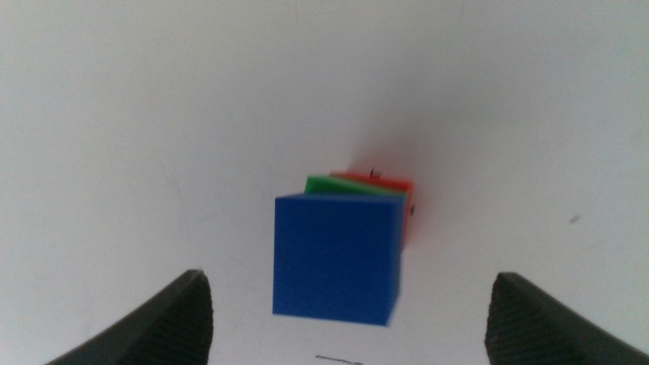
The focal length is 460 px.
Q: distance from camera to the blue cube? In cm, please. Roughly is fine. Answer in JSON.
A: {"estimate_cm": 20}
